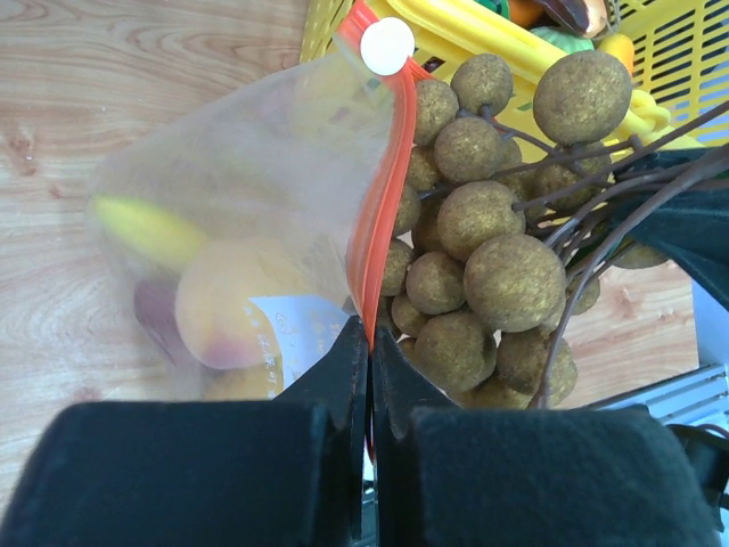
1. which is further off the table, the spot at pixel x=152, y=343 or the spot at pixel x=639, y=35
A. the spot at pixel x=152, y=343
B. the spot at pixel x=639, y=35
B. the spot at pixel x=639, y=35
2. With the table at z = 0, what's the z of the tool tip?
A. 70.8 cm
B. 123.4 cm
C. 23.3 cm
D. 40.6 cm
C. 23.3 cm
